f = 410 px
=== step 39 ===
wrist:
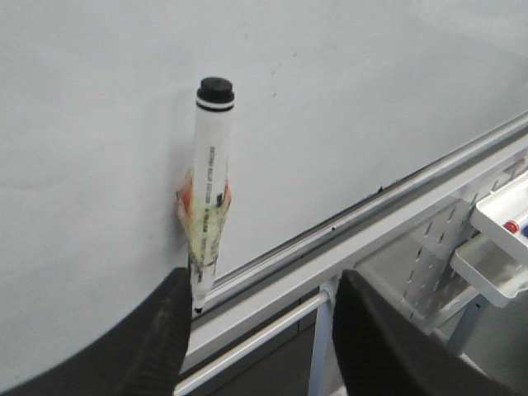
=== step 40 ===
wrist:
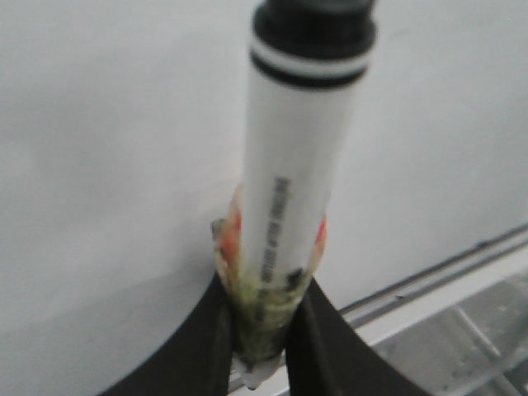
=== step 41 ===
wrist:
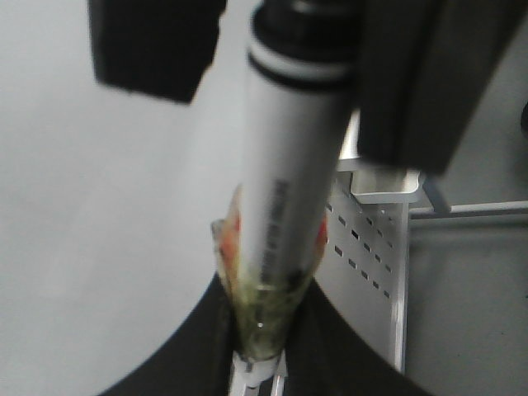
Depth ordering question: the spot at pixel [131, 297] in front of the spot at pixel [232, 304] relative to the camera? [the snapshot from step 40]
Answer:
no
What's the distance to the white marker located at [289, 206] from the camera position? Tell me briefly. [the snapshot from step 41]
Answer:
Depth: 65 millimeters.
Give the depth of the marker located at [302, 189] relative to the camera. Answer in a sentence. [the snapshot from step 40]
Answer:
I'd estimate 64 millimeters.
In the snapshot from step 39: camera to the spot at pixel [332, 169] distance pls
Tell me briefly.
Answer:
268 millimeters or so.
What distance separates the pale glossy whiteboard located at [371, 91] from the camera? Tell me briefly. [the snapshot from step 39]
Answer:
247 millimeters or so.
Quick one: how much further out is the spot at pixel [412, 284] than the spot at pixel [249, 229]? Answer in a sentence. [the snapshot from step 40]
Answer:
It's 140 millimeters deeper.
